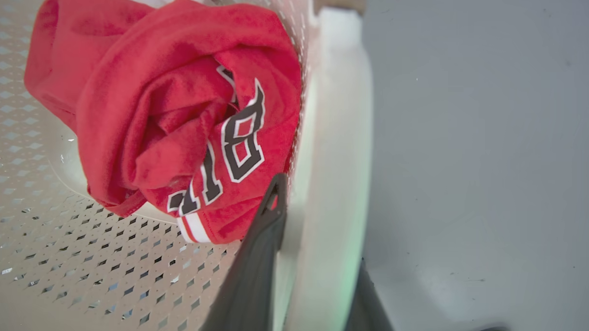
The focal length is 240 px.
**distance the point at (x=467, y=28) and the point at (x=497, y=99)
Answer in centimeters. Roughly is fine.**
13 cm

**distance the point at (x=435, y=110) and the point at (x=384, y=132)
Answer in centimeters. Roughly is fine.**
10 cm

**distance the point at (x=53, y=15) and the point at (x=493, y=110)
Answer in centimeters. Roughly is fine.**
57 cm

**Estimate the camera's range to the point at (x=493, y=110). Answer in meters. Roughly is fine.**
0.41 m

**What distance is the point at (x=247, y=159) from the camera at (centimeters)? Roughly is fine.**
15 cm

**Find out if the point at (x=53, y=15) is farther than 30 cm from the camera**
no

